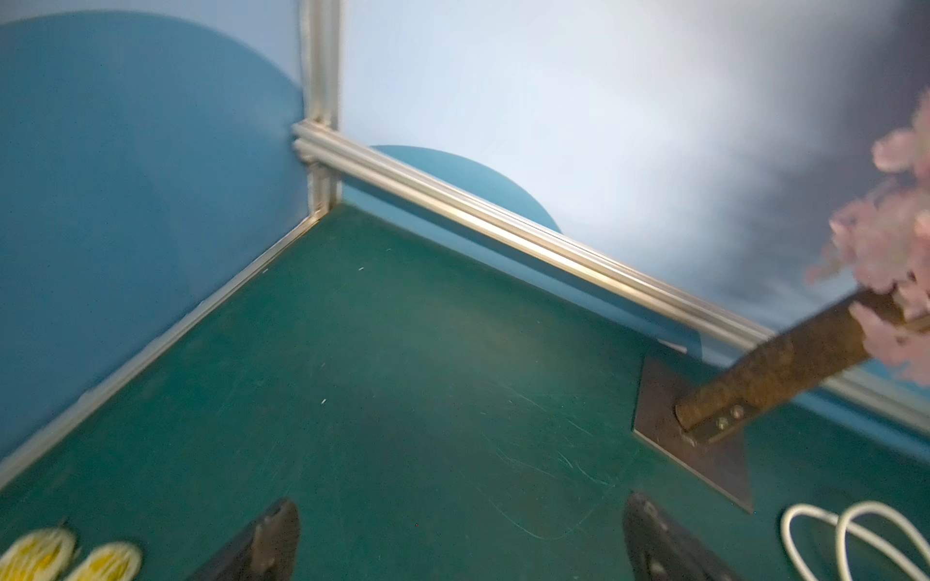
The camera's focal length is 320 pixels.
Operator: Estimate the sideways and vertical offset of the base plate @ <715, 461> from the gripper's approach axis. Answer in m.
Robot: right: 0.296 m; down: 0.220 m
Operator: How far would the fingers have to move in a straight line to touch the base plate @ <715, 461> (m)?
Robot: approx. 0.420 m
